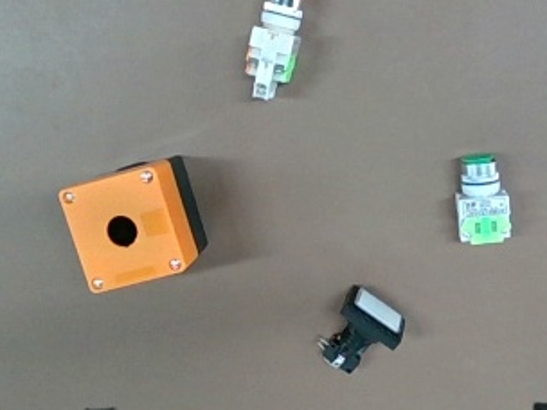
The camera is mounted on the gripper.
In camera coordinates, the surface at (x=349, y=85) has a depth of 20.3 in.
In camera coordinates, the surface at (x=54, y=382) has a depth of 23.9 in.
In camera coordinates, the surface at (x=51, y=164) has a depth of 22.3 in.
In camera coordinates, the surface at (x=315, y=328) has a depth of 22.1 in.
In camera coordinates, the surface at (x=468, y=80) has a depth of 19.6 in.
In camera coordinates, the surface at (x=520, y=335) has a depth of 21.0 in.
